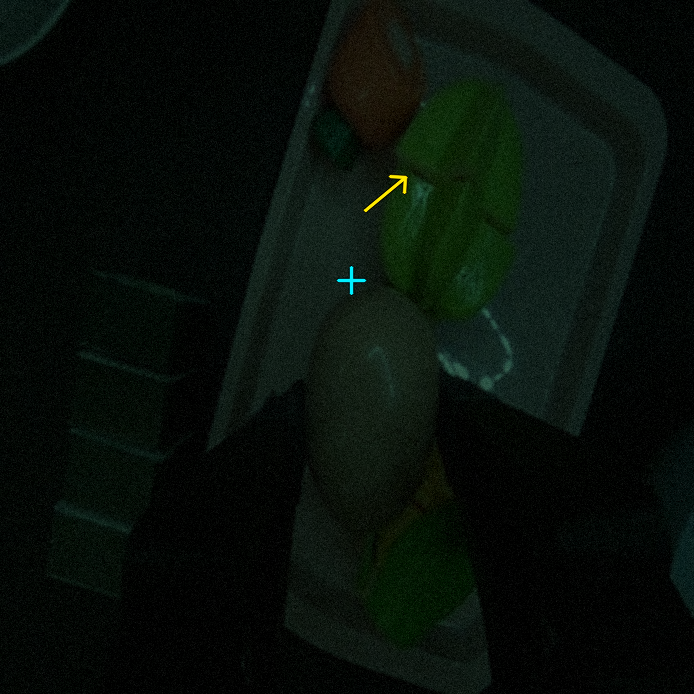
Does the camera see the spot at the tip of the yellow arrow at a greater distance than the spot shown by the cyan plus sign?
Nope

